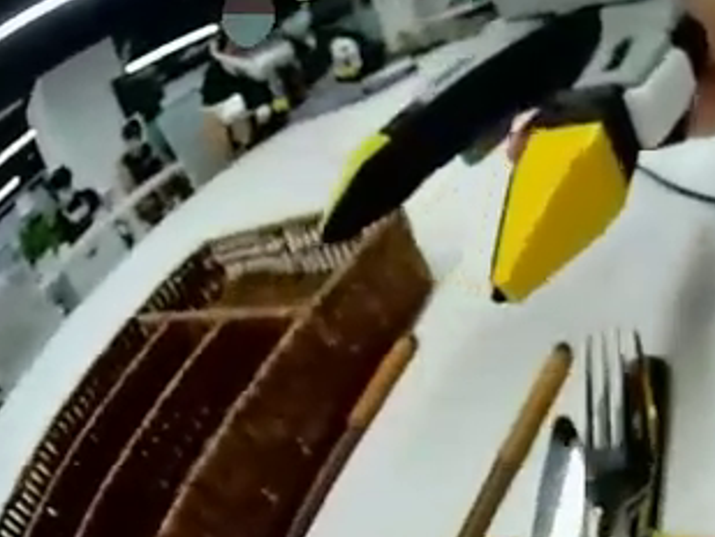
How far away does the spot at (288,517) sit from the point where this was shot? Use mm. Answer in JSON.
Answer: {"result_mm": 191}
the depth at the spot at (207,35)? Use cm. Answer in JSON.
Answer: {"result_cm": 384.0}
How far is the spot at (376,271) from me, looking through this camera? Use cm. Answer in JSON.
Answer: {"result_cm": 25.1}
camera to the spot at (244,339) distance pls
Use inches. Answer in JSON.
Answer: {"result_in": 10.8}
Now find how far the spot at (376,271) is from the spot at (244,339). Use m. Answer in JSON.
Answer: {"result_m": 0.087}
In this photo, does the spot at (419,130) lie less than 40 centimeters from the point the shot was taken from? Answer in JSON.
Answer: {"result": true}
